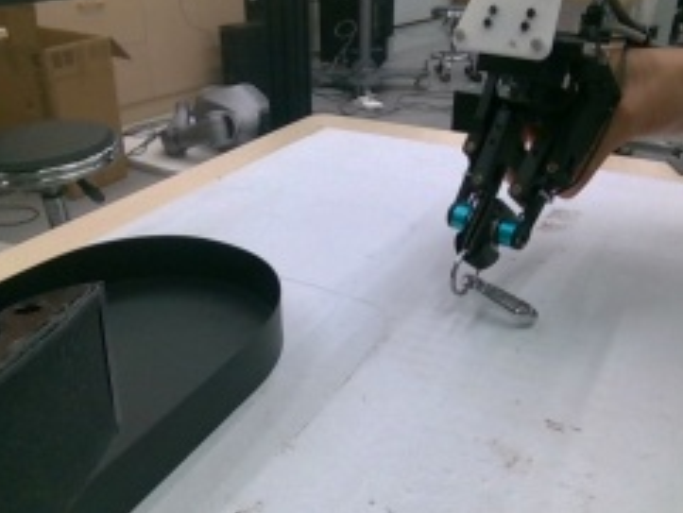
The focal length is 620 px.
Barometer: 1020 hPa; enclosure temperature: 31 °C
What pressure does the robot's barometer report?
1020 hPa
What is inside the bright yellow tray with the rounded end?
The tray is black, not yellow; a dark boxy object is in it.
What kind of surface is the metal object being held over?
It is over a white-covered tabletop with a light wooden edge.
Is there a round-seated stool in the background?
Yes, there is a round-seated stool on the left.
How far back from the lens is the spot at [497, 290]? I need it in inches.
The spot at [497, 290] is at a depth of 14.3 inches.
